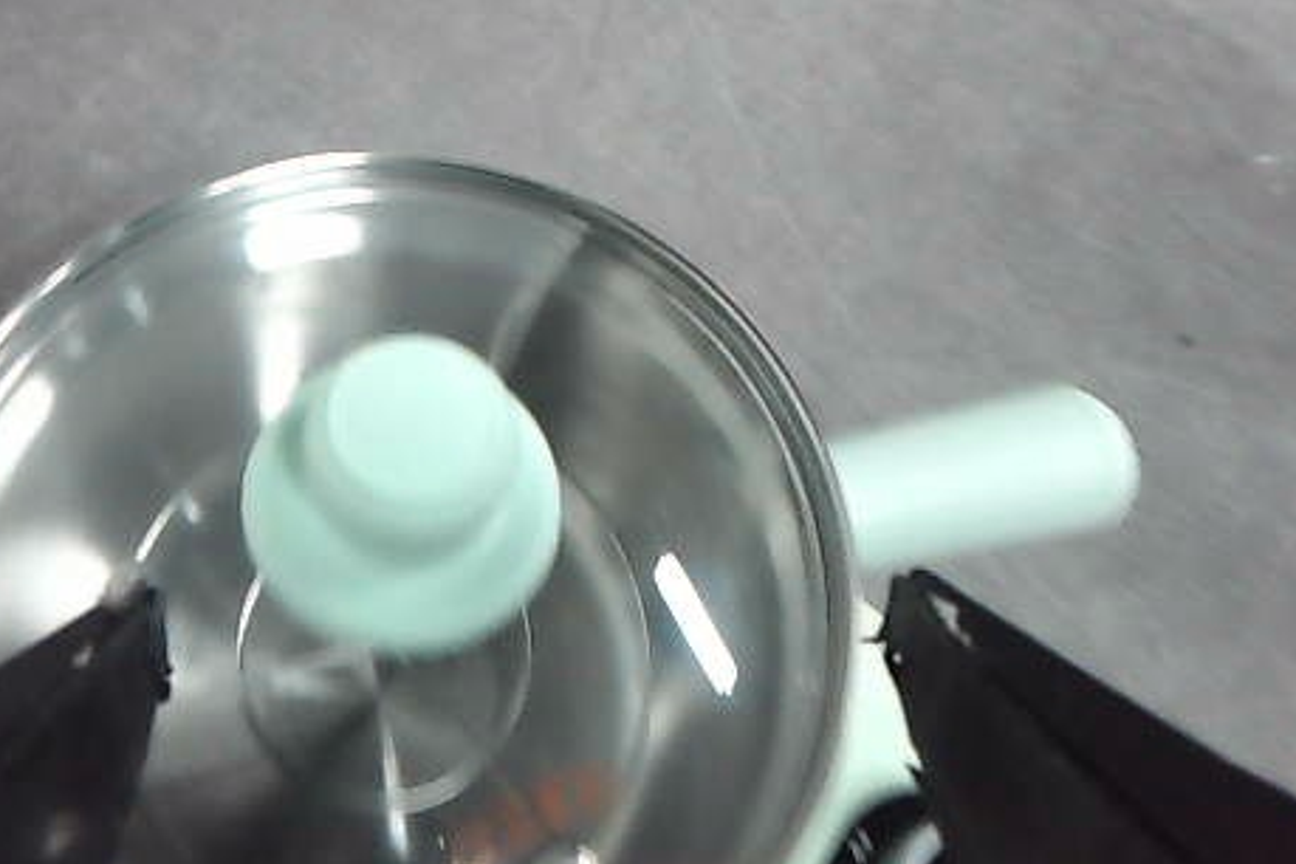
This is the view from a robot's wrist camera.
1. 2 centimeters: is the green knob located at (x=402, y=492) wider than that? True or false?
true
